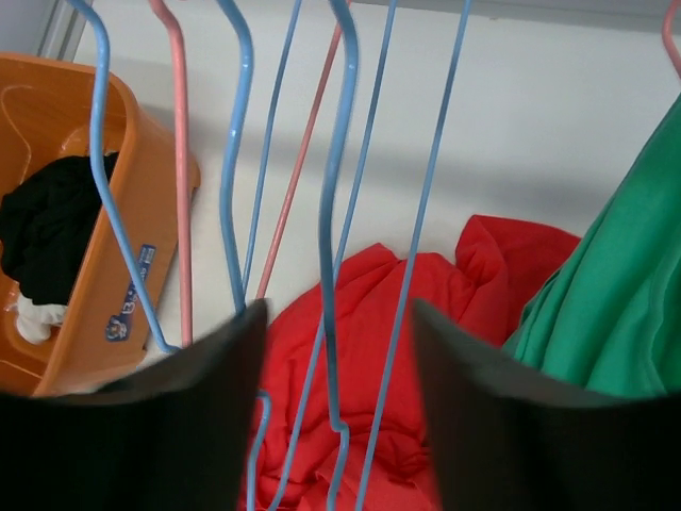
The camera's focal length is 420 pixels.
The red cloth near (507,258) lies roughly 14.0 inches from the fingertips.
The distance between the lens and the fabric near (601,327) is 11.1 inches.
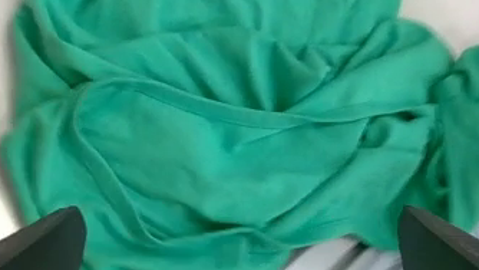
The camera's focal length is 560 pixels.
The fabric near (231,99) lies roughly 7.8 inches from the fingertips.
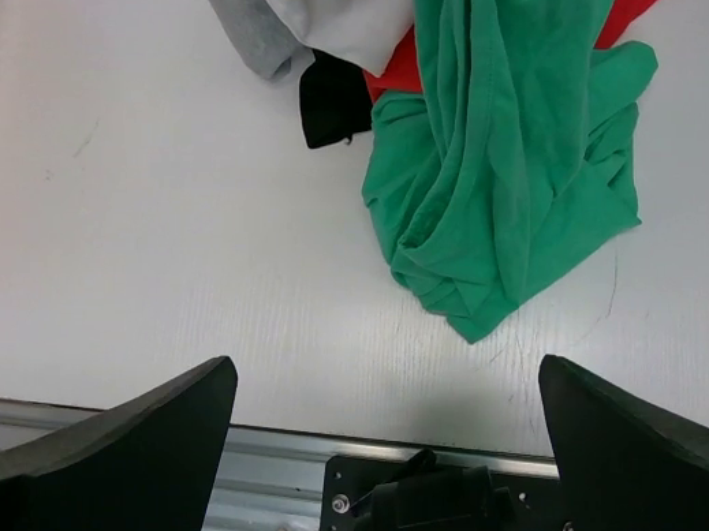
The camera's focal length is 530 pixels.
The black garment near (335,97) lies roughly 13.5 inches from the fingertips.
